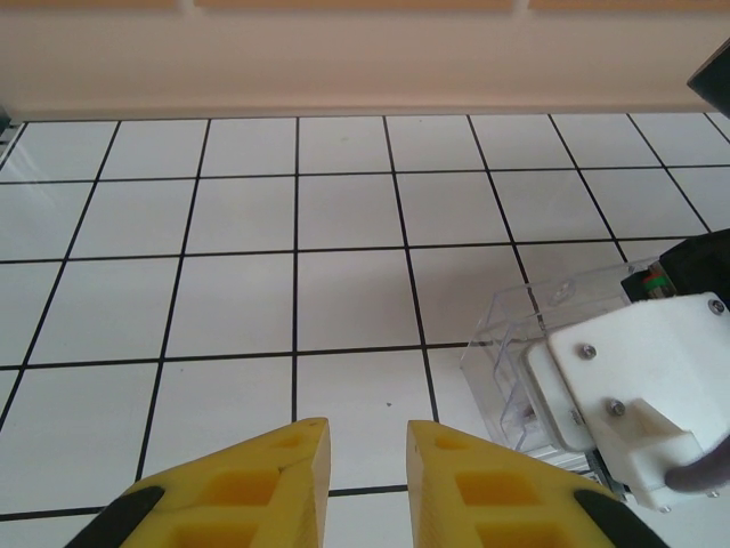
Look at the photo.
Depth estimate for point 246,176, please.
(a) 0.788 m
(b) 0.457 m
(c) 0.266 m
b
Based on this photo, what's the distance between the tray at 508,343 and point 546,389?
(a) 0.291 m
(b) 0.198 m
(c) 0.135 m
b
How much extra distance from the camera does point 395,443 have compared with point 546,389?
(a) 0.144 m
(b) 0.067 m
(c) 0.032 m
(d) 0.015 m
a
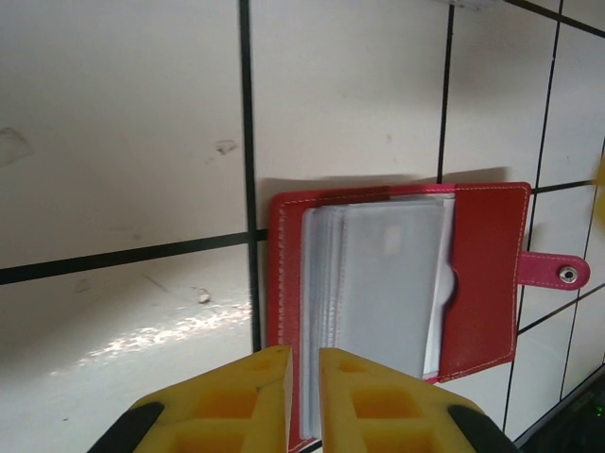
Depth estimate for the card holder at 483,274, please.
(a) 0.195 m
(b) 0.389 m
a
Based on this photo, what's the distance between the card holder at 483,274 and the metal snap at 567,274?
(a) 0.029 m
(b) 0.014 m
(c) 0.062 m
c
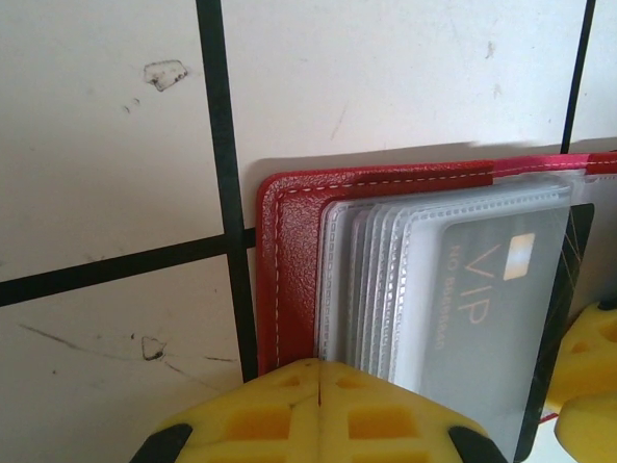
Depth estimate for point 9,250, please.
(a) 0.087 m
(b) 0.061 m
b
Based on this photo, what's the distance between point 9,250 and point 511,388?
(a) 0.020 m
(b) 0.036 m
(c) 0.065 m
(d) 0.119 m
d
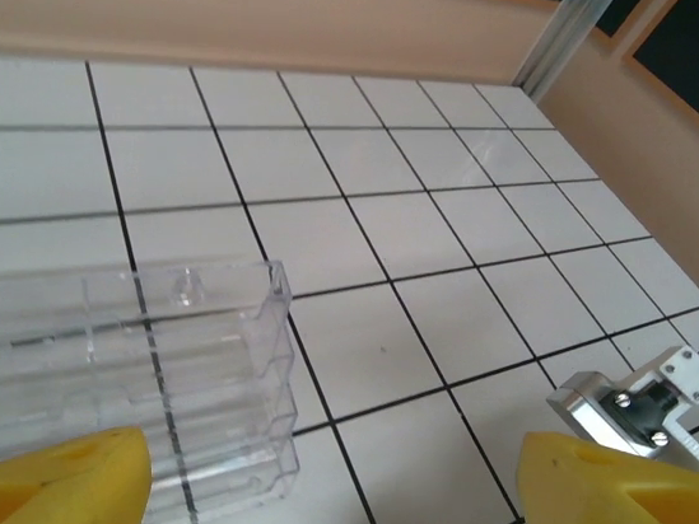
Depth estimate for point 334,391, please.
(a) 0.347 m
(b) 0.621 m
a
Based on this photo, what's the distance between the small bracket at 635,410 and the counter at 432,218?
(a) 0.073 m
(b) 0.035 m
(c) 0.151 m
(d) 0.314 m
d
